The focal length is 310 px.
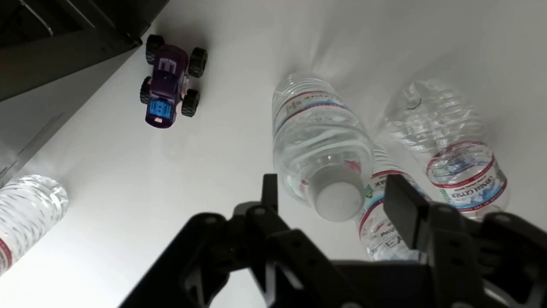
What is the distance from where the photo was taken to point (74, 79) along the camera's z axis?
0.225 meters

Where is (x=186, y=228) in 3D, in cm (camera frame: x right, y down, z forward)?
(-3.1, 2.5, 11.0)

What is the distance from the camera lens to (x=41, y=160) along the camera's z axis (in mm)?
376

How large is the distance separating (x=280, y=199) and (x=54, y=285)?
14.33 inches

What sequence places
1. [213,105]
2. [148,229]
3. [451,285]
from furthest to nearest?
[148,229], [213,105], [451,285]

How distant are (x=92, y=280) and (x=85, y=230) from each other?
0.298 ft

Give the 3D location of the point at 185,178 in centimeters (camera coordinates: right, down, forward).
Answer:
(-11.2, 2.8, 38.7)

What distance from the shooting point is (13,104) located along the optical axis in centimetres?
17.8

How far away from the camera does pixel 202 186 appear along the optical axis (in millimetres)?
393

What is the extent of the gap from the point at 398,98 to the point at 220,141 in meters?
0.202

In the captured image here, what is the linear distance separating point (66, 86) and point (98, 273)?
0.333 meters

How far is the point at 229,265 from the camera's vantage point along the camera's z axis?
0.380 ft

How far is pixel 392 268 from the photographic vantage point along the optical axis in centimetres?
9.4

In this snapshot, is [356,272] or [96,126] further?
[96,126]

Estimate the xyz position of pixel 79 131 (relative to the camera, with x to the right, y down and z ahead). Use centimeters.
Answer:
(-22.5, -2.9, 36.1)

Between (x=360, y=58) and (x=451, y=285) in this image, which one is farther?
(x=360, y=58)

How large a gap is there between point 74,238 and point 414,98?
0.457 m

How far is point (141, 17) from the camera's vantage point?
0.276 meters

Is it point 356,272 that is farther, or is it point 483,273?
point 483,273

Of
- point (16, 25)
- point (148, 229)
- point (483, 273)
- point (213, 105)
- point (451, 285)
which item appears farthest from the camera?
point (148, 229)

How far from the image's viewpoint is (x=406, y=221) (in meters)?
0.139

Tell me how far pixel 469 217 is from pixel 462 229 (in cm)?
24.7

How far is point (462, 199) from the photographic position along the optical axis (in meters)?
0.307
